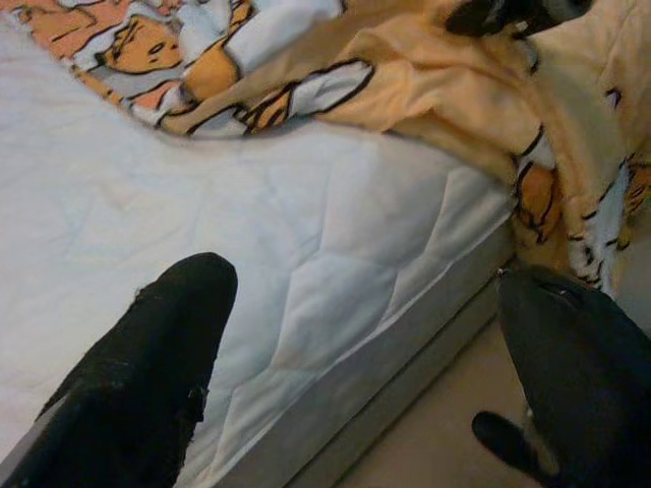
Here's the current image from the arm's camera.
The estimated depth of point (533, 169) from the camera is 16.6 inches.
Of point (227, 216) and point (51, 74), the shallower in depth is point (227, 216).
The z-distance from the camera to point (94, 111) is 19.5 inches.
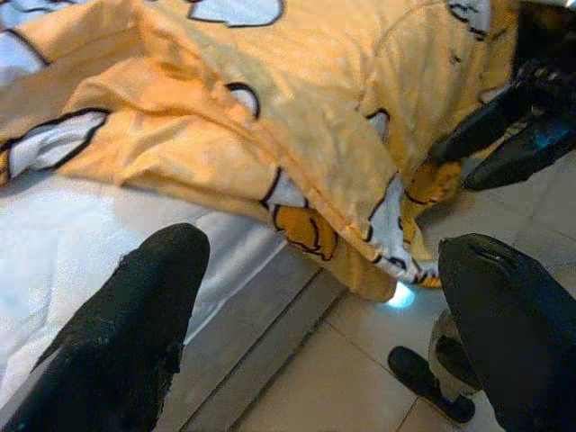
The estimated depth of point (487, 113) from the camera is 10.0 inches.
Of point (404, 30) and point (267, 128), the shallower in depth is point (267, 128).
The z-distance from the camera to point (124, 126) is 13.3 inches.
